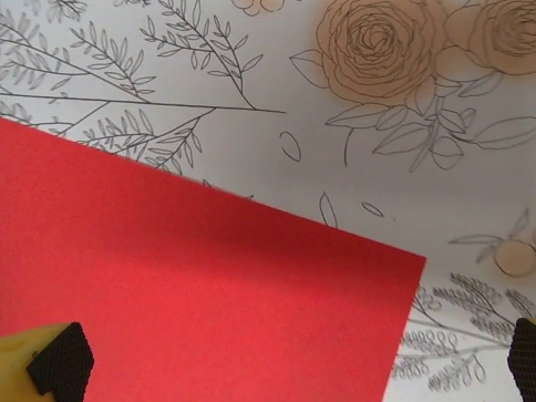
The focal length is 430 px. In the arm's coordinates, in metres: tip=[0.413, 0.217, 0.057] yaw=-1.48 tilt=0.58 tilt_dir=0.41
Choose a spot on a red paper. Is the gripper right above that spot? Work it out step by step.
Red paper: pixel (244, 320)
Spot straight below the gripper: (326, 304)
Offset right in the picture ≈ -0.027 m
Offset up in the picture ≈ -0.005 m
Picture right, in the arm's axes = (cos(yaw), sin(yaw)) = (cos(-1.48), sin(-1.48)) = (0.091, -0.996)
Picture up, in the arm's axes = (-sin(yaw), cos(yaw)) = (0.996, 0.091)
Move = offset right × picture right + offset up × picture up = -0.027 × (0.091, -0.996) + (-0.005) × (0.996, 0.091) = (-0.007, 0.026) m
Target = tip + move = (0.413, 0.217) + (-0.007, 0.026) = (0.406, 0.243) m
Length of the move = √((-0.007)² + 0.026²) = 0.027 m
Lined up (within 0.02 m)? 0.027 ≥ 0.02, so no
